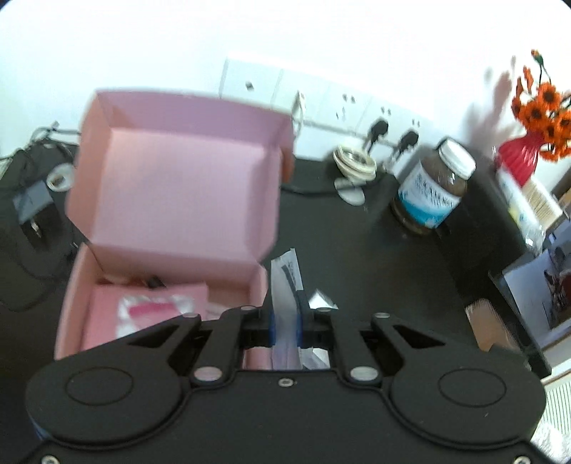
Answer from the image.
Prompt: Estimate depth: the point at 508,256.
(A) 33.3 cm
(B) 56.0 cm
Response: (A)

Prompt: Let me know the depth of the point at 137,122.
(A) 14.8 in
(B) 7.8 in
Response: (B)

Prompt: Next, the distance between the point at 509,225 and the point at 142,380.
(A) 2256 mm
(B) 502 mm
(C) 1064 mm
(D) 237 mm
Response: (B)

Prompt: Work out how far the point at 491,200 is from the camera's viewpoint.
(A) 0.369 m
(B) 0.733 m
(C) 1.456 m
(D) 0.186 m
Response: (A)

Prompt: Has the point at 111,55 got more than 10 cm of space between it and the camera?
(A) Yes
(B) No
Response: (A)

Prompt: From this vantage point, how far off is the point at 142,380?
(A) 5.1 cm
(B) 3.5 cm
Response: (A)

